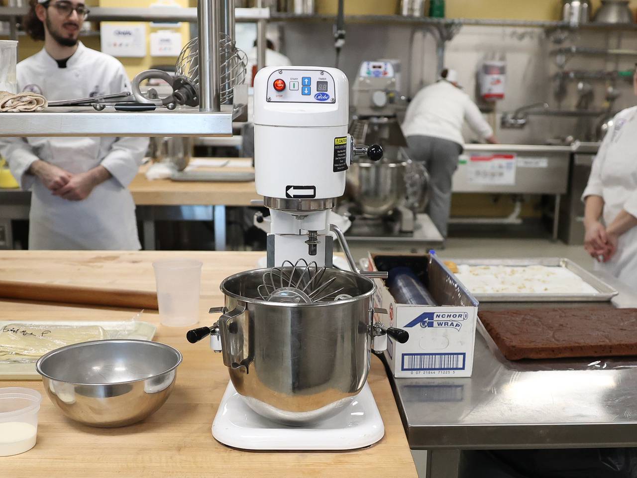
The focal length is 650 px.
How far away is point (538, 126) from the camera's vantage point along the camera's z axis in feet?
22.4

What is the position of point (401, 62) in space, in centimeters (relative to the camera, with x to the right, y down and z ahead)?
(84, -178, 659)

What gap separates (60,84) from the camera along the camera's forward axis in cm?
278

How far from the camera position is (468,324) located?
1259mm

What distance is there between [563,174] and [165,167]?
407cm

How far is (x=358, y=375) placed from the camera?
3.43 feet

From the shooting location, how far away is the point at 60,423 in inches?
42.1

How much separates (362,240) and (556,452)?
5.42 feet

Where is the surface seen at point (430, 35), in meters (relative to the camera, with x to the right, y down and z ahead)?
(1.12, -2.05, 6.57)

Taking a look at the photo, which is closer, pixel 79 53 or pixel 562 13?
pixel 79 53

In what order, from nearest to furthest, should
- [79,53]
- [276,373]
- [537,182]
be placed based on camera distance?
[276,373] < [79,53] < [537,182]

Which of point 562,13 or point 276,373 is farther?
point 562,13

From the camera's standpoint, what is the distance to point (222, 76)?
1.41 meters

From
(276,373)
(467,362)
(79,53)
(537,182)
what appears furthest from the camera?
(537,182)

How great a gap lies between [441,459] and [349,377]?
27 cm

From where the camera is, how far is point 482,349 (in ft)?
4.76

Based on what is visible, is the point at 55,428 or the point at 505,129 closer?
the point at 55,428

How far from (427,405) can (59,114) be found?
83 cm

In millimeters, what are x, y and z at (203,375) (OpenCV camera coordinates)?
(-224, 267, 1265)

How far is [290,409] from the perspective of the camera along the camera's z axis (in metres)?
1.01

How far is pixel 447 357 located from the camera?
4.21 feet

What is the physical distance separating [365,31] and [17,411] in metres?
6.09

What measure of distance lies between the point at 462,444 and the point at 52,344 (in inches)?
32.2
